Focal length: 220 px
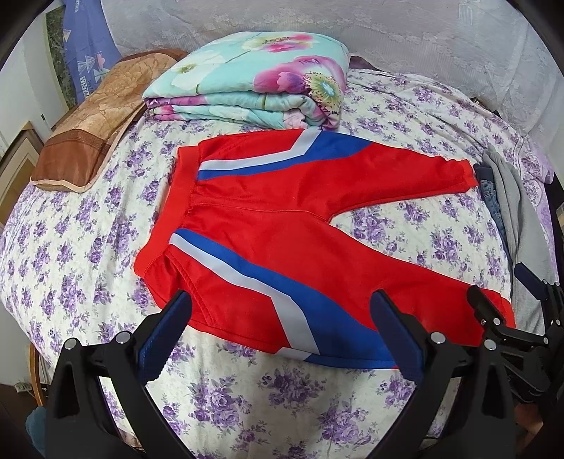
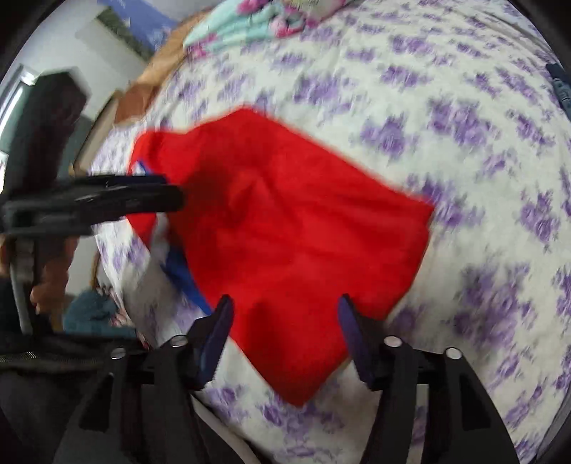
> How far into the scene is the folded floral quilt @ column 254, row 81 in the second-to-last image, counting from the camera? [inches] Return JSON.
{"answer_in": 12.5}
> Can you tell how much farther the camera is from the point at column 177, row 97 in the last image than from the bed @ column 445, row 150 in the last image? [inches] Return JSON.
{"answer_in": 8.9}
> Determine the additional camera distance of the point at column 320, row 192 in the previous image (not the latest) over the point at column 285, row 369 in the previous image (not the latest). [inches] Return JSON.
{"answer_in": 3.8}
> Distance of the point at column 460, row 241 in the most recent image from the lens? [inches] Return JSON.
{"answer_in": 4.6}
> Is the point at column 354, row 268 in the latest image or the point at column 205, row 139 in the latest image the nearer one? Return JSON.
{"answer": "point at column 354, row 268 in the latest image"}
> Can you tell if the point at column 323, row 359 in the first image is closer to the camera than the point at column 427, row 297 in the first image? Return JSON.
{"answer": true}
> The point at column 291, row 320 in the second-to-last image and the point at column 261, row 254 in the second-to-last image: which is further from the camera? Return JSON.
{"answer": "point at column 261, row 254 in the second-to-last image"}
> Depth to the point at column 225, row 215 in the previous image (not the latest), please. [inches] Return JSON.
{"answer_in": 11.3}
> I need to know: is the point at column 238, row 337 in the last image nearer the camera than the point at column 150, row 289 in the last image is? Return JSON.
{"answer": true}
